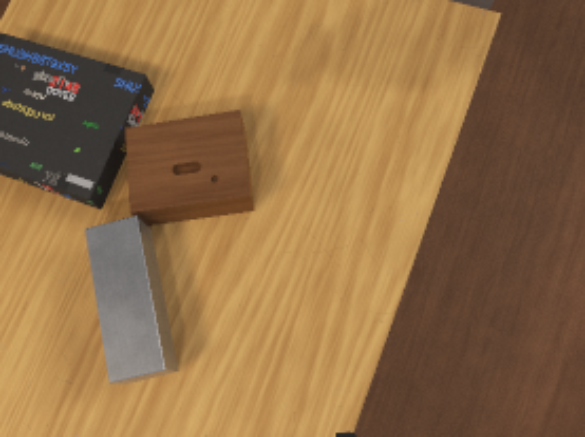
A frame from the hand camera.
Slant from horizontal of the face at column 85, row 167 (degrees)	0
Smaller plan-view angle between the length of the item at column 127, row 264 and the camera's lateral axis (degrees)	76
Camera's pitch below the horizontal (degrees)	72
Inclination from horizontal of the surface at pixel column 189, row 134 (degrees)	0
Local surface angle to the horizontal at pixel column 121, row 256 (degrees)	0
